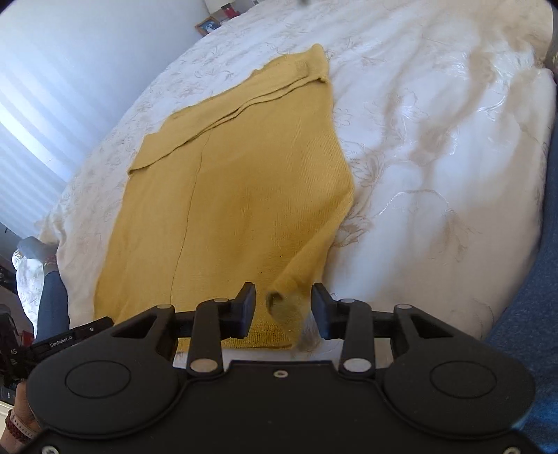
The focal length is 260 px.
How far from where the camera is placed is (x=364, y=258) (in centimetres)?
17.8

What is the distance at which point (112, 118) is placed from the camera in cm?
124.2

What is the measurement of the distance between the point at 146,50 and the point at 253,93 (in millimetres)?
1505

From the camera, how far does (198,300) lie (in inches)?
8.53

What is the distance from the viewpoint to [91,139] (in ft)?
3.905

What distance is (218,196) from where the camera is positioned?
27.6cm

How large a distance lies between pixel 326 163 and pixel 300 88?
6.48 inches

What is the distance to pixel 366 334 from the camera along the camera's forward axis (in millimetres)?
71

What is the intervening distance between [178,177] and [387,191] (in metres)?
0.285

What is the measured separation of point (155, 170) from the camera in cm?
40.6

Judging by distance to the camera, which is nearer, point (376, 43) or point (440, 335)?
point (440, 335)

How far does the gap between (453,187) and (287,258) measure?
142 mm

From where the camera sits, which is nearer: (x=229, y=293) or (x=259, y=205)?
(x=229, y=293)

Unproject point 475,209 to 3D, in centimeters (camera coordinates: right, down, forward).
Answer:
(14.1, -1.5, 15.4)

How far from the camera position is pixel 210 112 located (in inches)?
16.62

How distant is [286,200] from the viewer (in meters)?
0.230

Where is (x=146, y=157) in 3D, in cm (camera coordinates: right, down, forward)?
(-27.6, -14.5, 45.8)

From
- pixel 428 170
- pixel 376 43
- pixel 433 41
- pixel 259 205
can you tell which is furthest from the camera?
pixel 376 43

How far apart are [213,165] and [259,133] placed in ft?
0.231

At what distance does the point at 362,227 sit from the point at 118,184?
1.714 feet

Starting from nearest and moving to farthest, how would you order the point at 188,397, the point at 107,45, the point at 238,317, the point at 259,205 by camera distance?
the point at 188,397, the point at 238,317, the point at 259,205, the point at 107,45

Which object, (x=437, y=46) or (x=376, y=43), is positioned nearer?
(x=437, y=46)

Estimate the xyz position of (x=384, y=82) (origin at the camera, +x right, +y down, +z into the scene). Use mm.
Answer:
(125, -183, 269)
